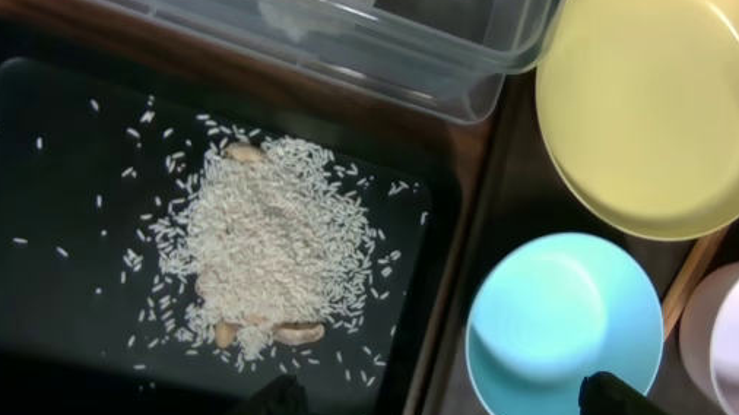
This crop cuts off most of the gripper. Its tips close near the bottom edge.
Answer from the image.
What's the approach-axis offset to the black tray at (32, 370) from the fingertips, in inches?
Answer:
5.0 in
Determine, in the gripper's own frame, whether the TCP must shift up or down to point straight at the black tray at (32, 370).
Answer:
down
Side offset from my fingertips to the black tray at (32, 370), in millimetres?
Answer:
left 224 mm
